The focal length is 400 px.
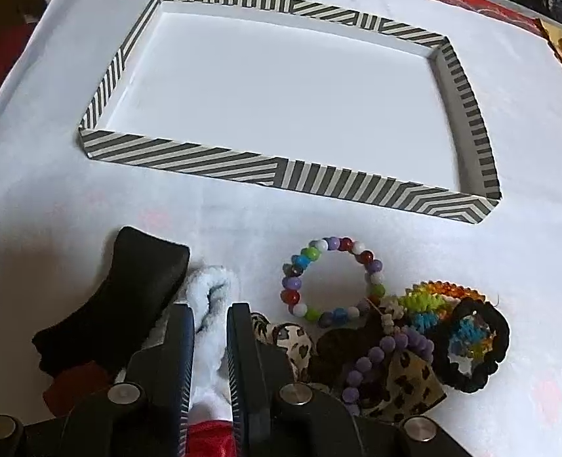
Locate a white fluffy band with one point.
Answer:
(208, 297)

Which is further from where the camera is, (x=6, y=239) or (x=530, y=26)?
(x=530, y=26)

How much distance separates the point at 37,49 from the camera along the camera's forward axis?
357 mm

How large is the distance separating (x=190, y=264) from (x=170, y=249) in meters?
0.03

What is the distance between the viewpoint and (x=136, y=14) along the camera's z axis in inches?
15.57

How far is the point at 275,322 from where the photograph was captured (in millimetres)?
252

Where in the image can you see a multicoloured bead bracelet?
[331, 279]

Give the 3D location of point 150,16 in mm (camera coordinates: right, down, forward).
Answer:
(-128, -219, 358)

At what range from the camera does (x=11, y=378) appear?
0.659ft

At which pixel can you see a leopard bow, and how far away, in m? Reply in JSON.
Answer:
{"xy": [402, 379], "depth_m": 0.214}

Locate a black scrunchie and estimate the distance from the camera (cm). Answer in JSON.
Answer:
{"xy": [474, 347], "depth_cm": 25.6}

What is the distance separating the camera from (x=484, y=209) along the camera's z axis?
0.29 meters

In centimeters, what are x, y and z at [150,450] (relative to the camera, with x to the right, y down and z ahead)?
(-2.3, 4.3, 6.5)

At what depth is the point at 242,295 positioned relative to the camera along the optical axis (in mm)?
257

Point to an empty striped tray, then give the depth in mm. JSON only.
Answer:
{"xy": [264, 169], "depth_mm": 280}

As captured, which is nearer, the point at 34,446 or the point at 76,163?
the point at 34,446

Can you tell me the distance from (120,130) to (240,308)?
9.72 inches

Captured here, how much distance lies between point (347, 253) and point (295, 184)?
0.206ft

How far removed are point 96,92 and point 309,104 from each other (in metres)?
0.18

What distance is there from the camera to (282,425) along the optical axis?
77 millimetres

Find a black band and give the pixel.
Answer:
(123, 301)

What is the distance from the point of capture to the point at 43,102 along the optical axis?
313mm

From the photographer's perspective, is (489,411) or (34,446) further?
(489,411)
